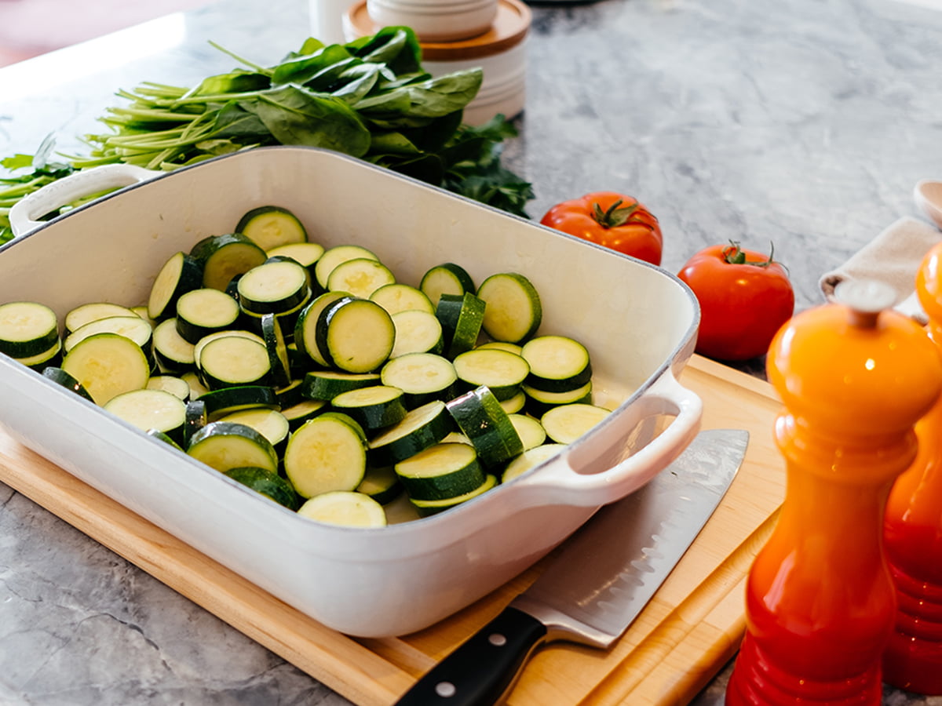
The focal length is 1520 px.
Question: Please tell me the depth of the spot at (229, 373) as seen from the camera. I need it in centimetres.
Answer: 81.4 cm

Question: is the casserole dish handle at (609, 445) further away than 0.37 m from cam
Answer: Yes

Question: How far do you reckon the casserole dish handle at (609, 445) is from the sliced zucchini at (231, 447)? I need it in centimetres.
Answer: 17.9 cm

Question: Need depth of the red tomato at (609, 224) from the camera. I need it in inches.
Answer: 40.7 in

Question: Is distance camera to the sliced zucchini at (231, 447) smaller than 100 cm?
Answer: Yes

